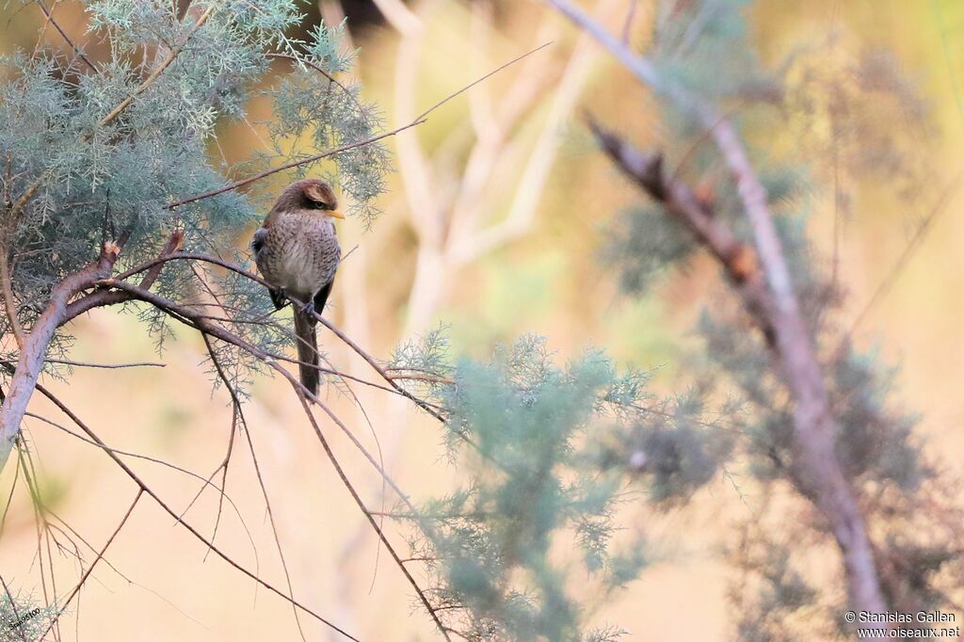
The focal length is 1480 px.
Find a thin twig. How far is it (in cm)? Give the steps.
Location: (345, 147)
Endpoints: (168, 207), (551, 42)
Apparent size = sqrt((551 - 168)**2 + (207 - 42)**2) = 417 px
Real size ~ 29.1 cm
Depth = focal length * real size / apparent size = 1480 * 29.1 / 417 = 103.3 cm
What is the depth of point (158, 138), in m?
1.061
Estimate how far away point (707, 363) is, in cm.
129.2
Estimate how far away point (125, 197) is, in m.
1.064
